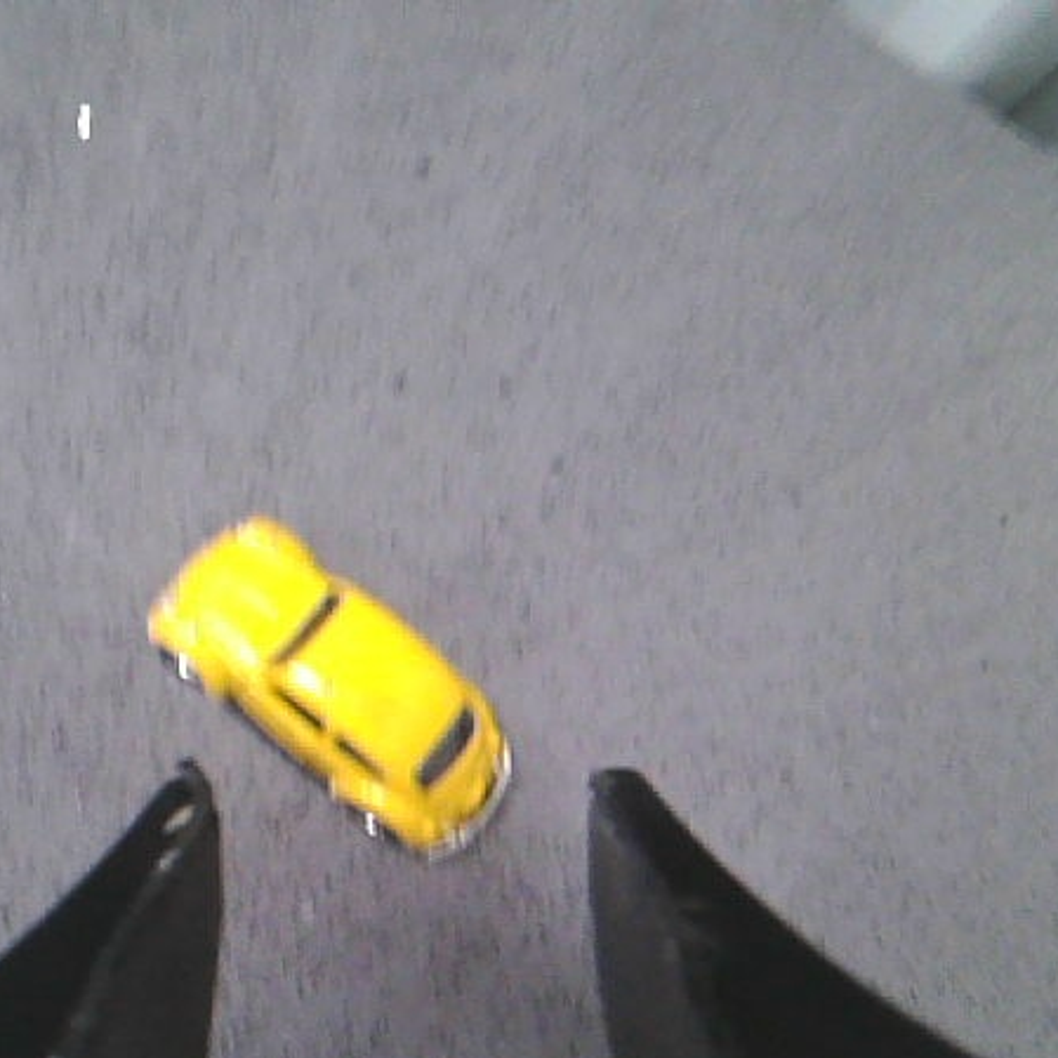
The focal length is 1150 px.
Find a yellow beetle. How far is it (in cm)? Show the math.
Location: (279, 637)
Edge pixels: (187, 561), (491, 814)
Size in the image = sqrt((491 - 187)^2 + (814 - 561)^2) = 396 px
Physical size ≈ 11.1 cm
Distance from the camera = focal length * physical size / size in the image = 1150 * 11.1 / 396 = 32.2 cm
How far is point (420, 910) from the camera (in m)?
0.33
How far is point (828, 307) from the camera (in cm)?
44.8
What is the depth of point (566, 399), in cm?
39.7
